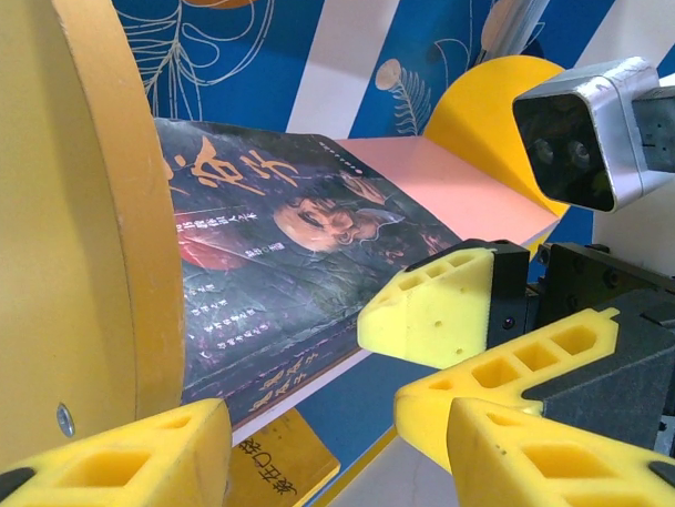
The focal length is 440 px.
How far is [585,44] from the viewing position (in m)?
0.71

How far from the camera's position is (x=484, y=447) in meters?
0.07

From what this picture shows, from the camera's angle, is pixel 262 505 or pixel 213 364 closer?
pixel 213 364

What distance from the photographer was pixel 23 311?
13.3cm

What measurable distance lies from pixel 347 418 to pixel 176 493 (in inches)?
18.02

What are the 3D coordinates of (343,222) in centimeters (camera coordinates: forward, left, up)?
(23.4, -0.3, 1.7)

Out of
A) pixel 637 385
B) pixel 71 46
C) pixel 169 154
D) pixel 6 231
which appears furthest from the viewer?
pixel 169 154

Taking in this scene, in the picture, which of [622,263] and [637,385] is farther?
[622,263]

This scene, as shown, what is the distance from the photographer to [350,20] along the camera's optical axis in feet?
1.93

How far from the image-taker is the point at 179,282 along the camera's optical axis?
0.314 ft

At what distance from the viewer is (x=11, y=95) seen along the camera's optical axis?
0.10 meters

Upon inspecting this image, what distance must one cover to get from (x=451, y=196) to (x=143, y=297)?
0.37 meters

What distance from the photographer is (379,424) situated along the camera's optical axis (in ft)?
1.65

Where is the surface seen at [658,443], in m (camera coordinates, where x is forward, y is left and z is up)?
(0.116, -0.086, -0.051)

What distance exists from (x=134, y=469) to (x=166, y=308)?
0.03 m

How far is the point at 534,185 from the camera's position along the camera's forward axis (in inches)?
19.86

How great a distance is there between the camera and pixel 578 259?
0.529 ft

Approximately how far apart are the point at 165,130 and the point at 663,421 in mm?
227

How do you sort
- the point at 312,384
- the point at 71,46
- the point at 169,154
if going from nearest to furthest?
1. the point at 71,46
2. the point at 312,384
3. the point at 169,154

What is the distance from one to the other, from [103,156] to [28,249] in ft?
0.19

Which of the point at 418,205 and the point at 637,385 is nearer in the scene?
the point at 637,385

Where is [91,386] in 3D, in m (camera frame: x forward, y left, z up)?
(0.115, 0.066, -0.036)

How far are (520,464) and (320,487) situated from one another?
37.6cm
